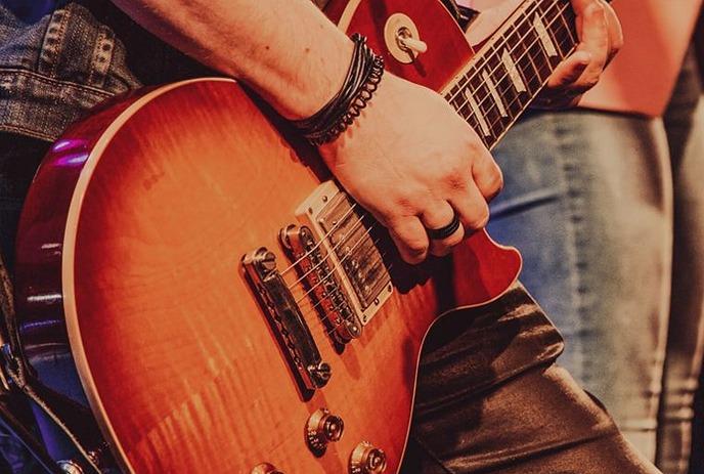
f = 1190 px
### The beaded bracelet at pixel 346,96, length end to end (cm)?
close to 7.0 cm

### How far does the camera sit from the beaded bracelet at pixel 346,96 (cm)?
It's 76.2 cm away.

